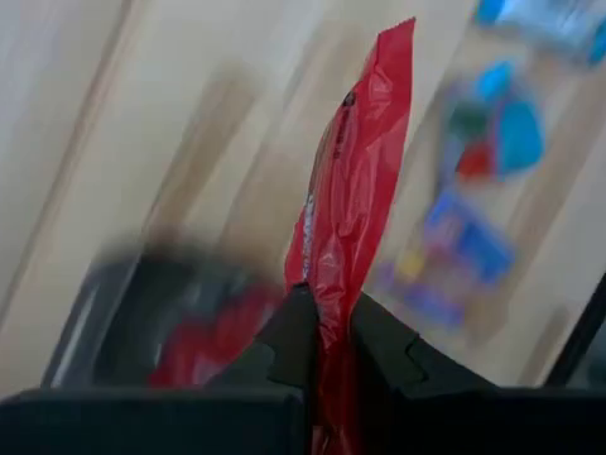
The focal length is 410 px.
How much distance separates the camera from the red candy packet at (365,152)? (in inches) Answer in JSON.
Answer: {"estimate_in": 3.7}
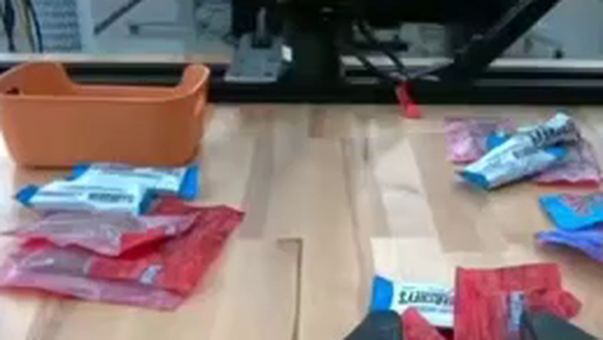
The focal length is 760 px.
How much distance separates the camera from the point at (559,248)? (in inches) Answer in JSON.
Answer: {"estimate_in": 18.2}
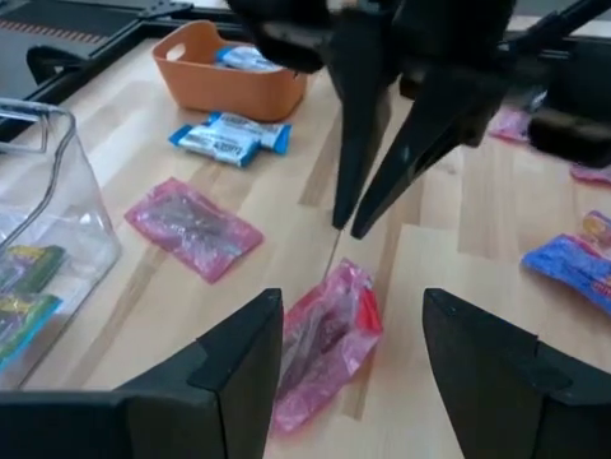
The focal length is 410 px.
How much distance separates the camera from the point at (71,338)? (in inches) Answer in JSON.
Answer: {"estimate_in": 10.6}
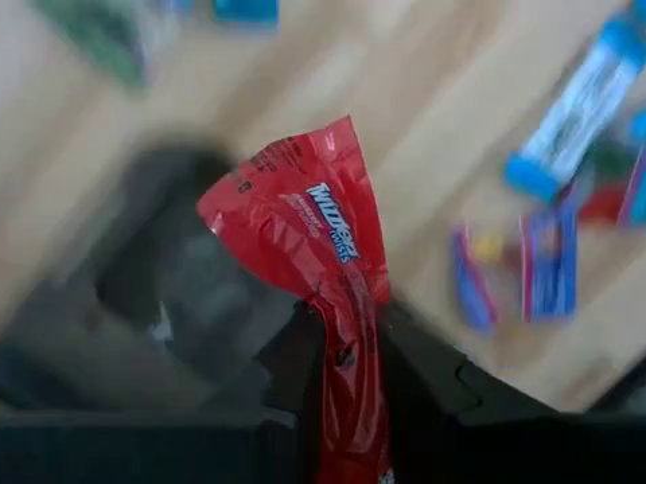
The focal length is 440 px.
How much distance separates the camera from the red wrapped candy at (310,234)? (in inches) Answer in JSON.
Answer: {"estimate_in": 4.6}
